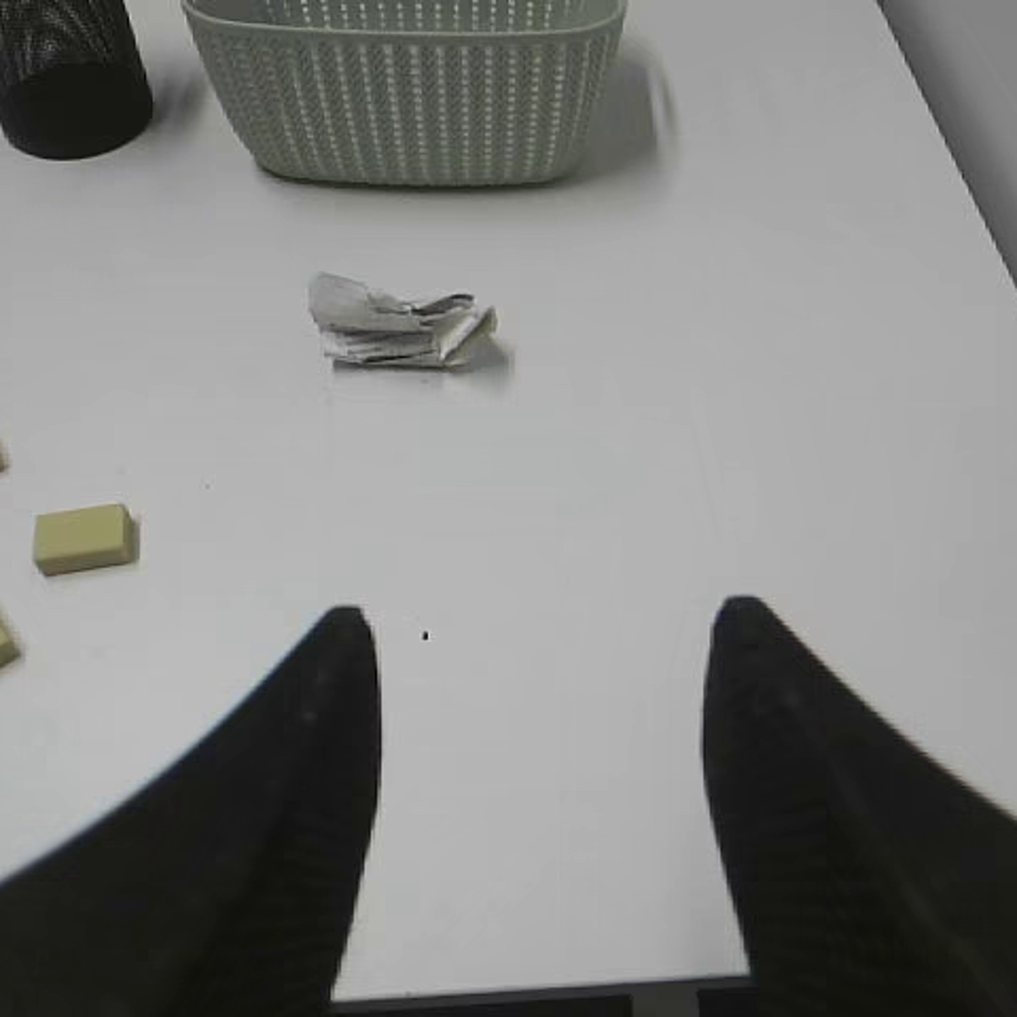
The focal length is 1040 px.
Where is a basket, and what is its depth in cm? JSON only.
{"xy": [416, 94], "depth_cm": 46.3}
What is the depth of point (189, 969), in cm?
5.8
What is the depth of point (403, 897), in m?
0.31
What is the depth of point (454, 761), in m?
0.34
